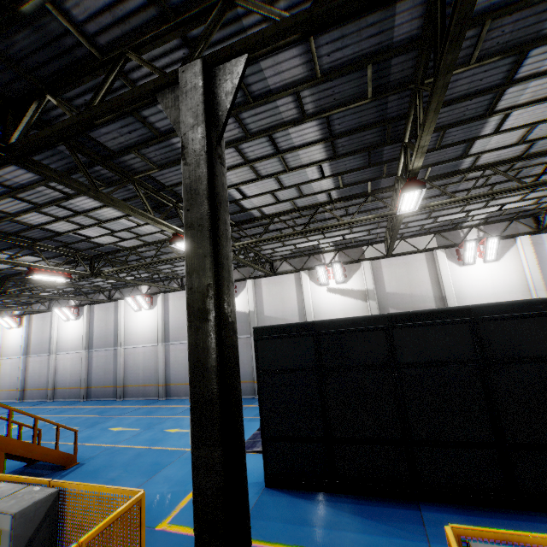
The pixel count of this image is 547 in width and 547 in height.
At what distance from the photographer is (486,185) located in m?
10.8

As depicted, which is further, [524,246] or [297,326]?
[524,246]

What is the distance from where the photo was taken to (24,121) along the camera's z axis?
5.04 meters

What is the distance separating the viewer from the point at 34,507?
4152mm

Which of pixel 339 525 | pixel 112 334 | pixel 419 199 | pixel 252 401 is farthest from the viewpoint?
pixel 112 334

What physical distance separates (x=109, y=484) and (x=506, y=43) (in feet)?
49.9

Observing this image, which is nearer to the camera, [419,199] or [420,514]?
[420,514]

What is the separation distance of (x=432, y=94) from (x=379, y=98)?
1448mm

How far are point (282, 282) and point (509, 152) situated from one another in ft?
43.1

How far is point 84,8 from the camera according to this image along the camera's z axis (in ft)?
12.9

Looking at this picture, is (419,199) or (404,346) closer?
(404,346)

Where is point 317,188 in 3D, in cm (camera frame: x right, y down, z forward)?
(158, -305, 981)

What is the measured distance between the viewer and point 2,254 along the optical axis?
13.2 meters

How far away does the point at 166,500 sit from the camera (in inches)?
303

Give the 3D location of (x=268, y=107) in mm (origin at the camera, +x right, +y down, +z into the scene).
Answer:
(-103, -3649, 6004)

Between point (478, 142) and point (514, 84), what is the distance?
223cm

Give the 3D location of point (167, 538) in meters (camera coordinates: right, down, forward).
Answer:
(-2.43, 6.04, 6.24)

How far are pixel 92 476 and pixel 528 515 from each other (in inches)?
490

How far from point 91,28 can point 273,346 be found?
7896 mm

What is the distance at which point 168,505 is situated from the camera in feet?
24.4

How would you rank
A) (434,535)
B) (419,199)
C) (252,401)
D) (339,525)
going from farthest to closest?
(252,401)
(419,199)
(339,525)
(434,535)

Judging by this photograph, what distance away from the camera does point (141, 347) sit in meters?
22.0

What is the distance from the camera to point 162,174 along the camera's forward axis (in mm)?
8094
